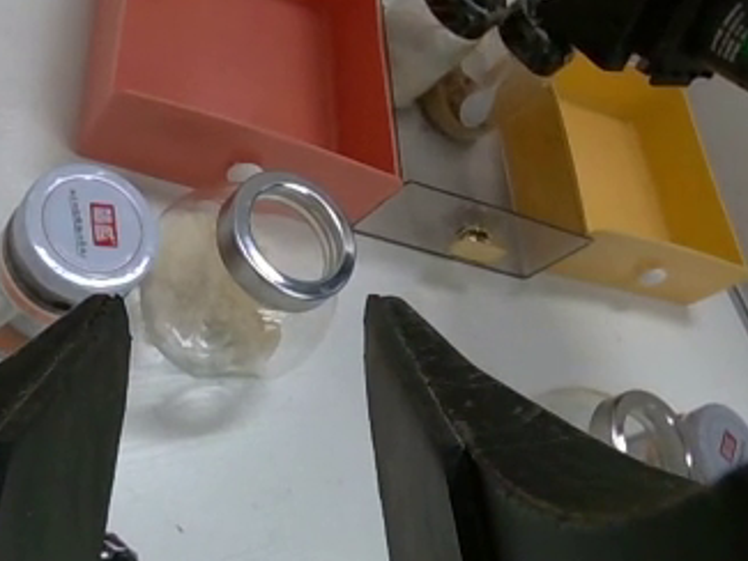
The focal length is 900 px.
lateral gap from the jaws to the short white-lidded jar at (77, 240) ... left by 78 mm
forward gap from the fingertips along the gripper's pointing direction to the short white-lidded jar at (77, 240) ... 144 mm
